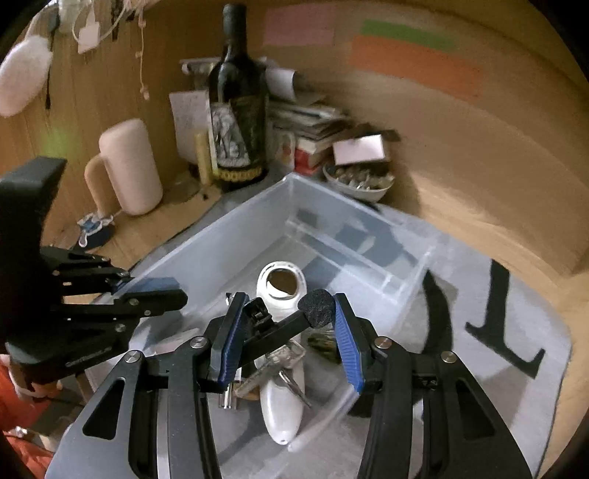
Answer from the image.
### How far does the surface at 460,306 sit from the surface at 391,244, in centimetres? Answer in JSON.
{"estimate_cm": 12.8}

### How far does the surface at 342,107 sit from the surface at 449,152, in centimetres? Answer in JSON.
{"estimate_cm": 18.7}

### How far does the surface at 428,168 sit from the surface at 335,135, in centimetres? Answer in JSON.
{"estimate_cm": 15.6}

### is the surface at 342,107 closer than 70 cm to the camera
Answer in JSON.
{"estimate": true}

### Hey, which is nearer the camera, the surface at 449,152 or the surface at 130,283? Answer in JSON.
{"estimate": "surface at 130,283"}

